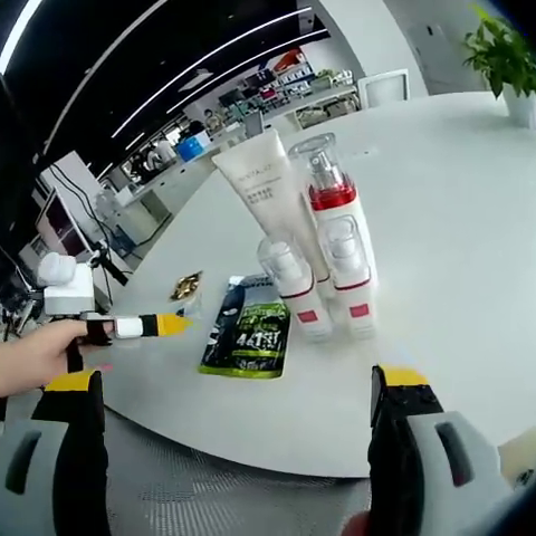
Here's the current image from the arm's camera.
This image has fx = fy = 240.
Q1. If a level laser beam moves downward across the image from its top, which of the small bottle seen at [280, 257] or the white tube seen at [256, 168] does it cross first?
A. the white tube
B. the small bottle
A1. A

Q2. In top-left-origin pixel coordinates, would checking whether the y of the white tube exceeds the y of the small bottle seen at [280, 257] return true?
A. no
B. yes
A2. A

